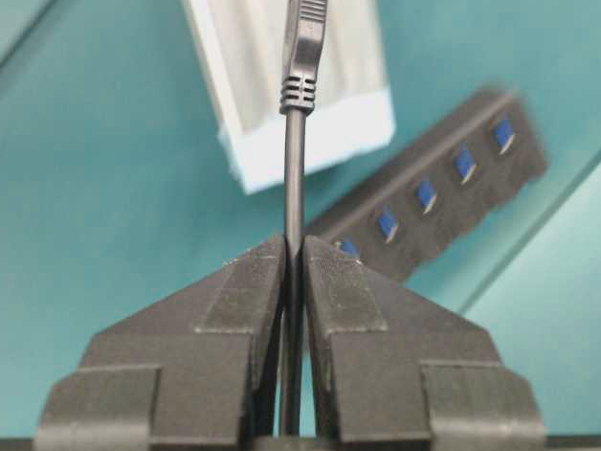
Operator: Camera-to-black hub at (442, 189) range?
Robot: Around 10.4 inches
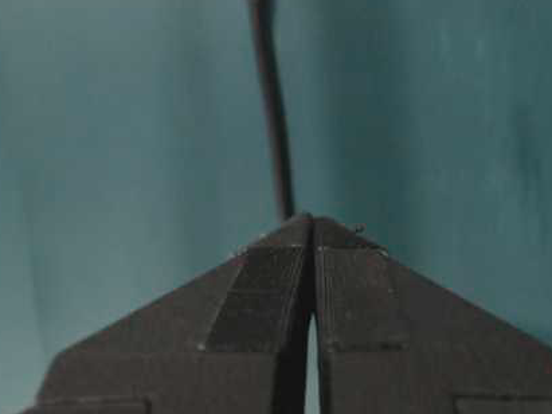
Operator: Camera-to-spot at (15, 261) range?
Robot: Around 15.1 inches
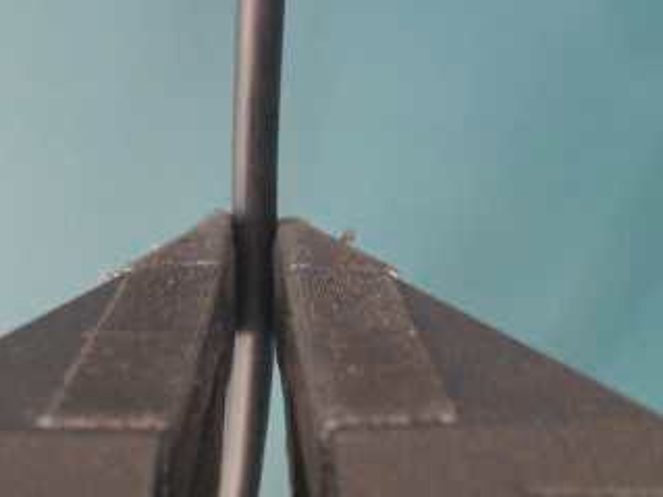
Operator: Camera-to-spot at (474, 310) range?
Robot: Around 13.4 inches
